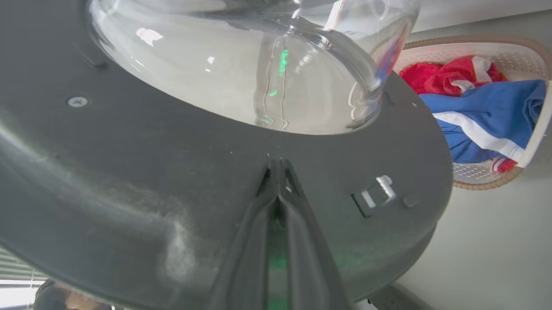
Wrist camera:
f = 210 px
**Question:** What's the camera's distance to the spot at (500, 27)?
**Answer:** Around 36.4 cm.

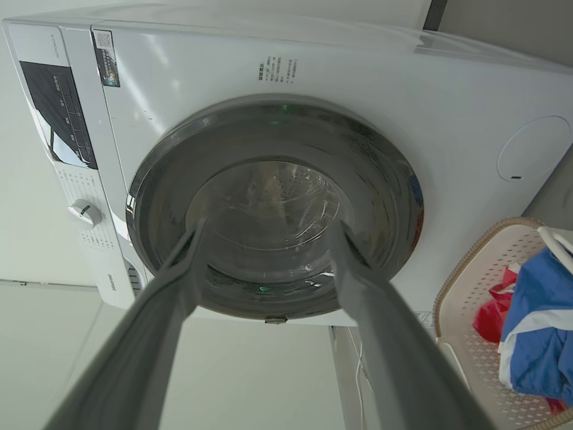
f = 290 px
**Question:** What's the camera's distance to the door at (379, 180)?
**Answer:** Around 42.6 cm.

